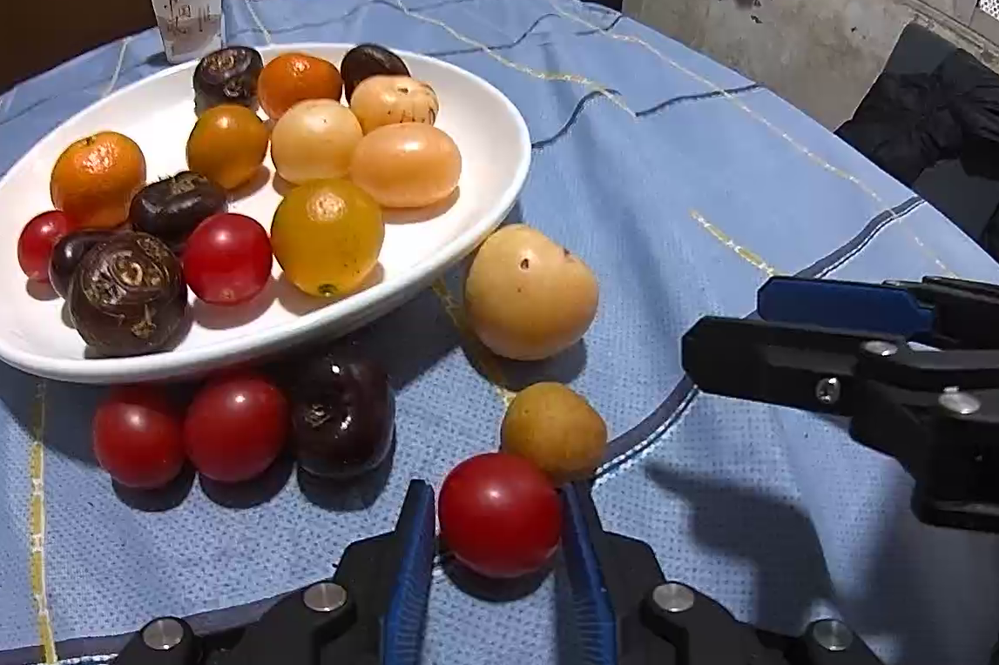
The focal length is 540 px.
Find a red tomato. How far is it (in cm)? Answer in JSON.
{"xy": [499, 508], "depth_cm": 11.1}
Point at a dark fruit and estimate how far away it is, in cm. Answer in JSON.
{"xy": [126, 300], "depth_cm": 13.0}
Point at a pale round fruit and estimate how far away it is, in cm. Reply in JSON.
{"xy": [315, 139], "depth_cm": 19.8}
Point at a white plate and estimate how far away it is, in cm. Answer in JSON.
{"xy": [469, 108], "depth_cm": 24.0}
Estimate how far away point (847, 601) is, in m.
0.122
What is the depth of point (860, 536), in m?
0.137
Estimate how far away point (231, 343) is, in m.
0.119
